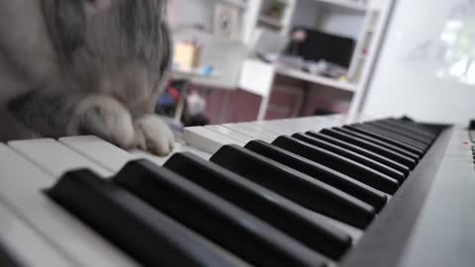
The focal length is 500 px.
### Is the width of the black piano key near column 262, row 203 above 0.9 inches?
no

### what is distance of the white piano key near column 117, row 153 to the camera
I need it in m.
about 0.214 metres

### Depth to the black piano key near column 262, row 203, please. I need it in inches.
about 8.1 inches

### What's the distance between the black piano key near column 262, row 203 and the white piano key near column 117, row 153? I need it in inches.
about 2.6 inches

